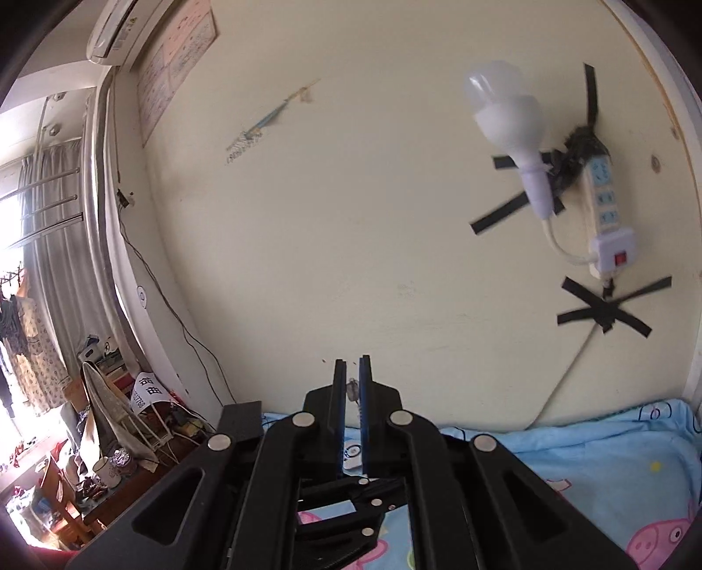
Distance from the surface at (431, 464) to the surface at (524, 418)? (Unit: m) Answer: 0.463 meters
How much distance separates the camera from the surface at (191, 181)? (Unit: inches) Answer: 23.0 inches
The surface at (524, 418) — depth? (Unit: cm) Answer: 37.7 centimeters
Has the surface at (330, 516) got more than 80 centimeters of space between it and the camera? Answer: Nope
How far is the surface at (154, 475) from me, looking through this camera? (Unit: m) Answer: 0.572 meters
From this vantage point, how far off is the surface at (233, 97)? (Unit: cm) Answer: 42.4 centimeters
